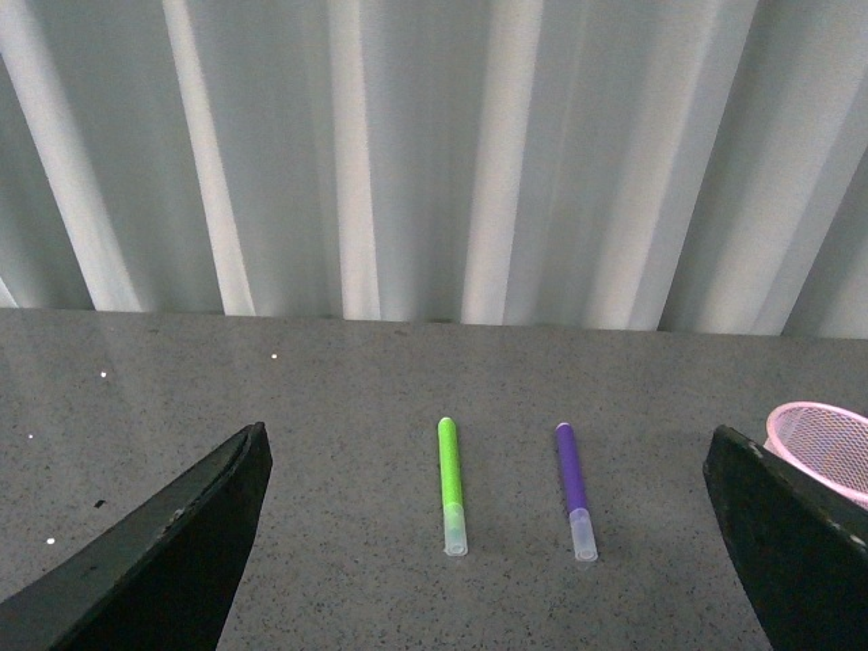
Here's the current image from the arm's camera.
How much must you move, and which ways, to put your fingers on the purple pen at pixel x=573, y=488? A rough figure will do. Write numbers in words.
ten centimetres right, then twenty-six centimetres down, then twenty-four centimetres forward

